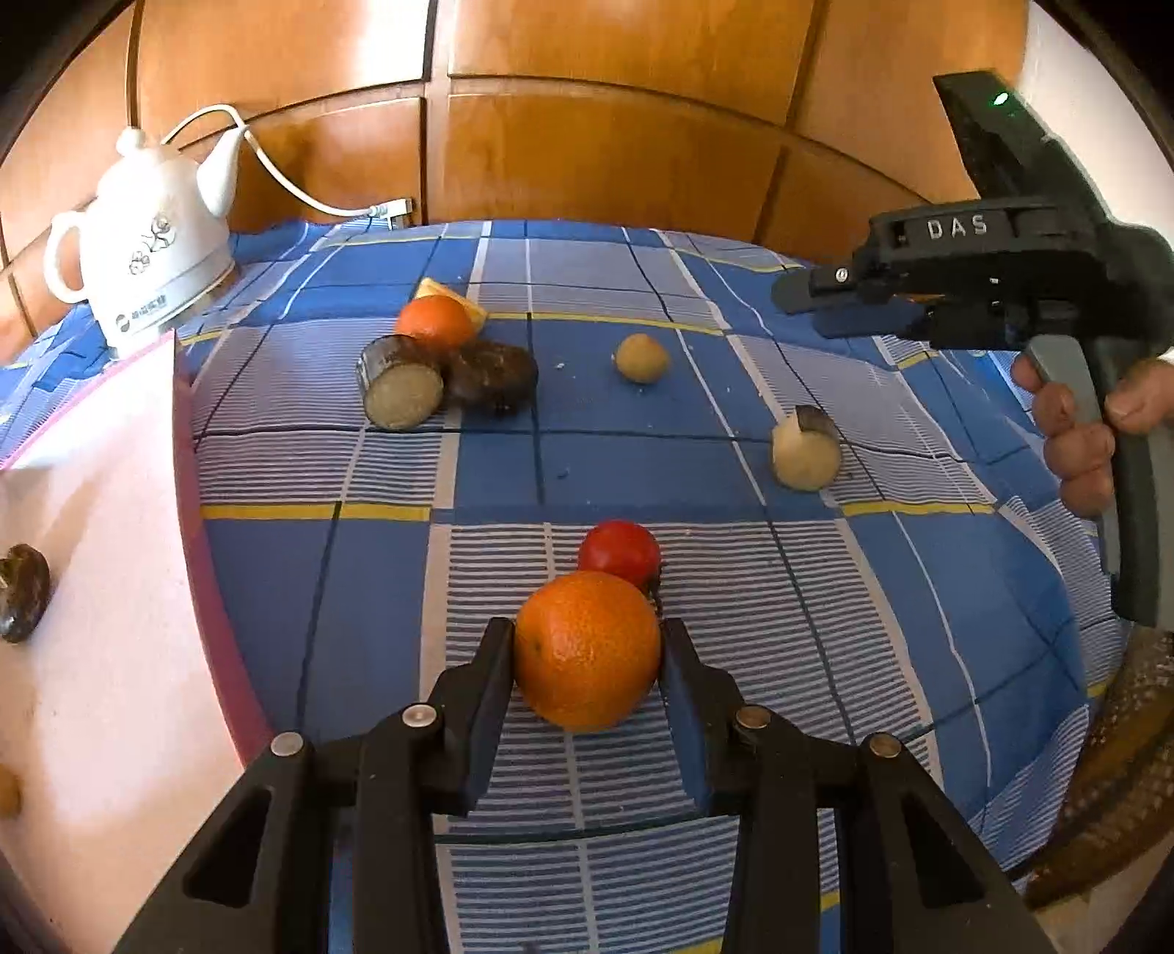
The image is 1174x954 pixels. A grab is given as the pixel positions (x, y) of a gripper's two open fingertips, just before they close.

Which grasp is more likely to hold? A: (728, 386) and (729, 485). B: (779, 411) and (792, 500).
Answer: B

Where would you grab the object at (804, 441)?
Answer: [[751, 423], [850, 492]]

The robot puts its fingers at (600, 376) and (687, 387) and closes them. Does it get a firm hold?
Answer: No

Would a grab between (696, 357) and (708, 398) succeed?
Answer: No

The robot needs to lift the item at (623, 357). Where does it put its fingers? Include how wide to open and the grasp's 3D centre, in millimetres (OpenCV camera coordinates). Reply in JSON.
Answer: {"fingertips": [[575, 358], [699, 371]], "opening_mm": 67, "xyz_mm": [29, -78, 226]}

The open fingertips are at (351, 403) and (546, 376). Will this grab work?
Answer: Yes

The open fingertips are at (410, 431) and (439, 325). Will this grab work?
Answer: Yes

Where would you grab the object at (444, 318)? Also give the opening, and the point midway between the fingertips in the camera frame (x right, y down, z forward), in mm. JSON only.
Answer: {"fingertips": [[353, 394], [547, 379]], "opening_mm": 90, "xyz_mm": [-60, -57, 190]}

